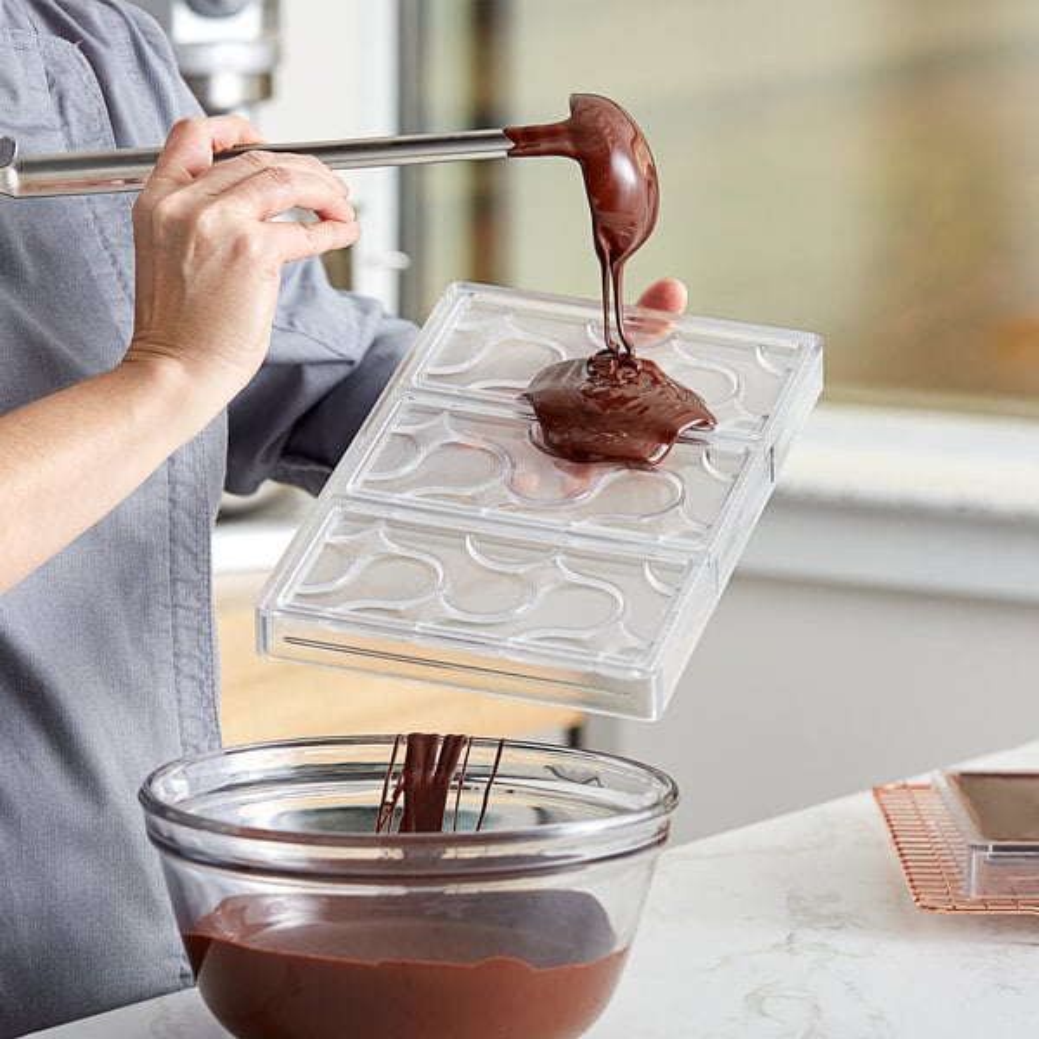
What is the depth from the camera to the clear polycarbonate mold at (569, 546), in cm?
185.4
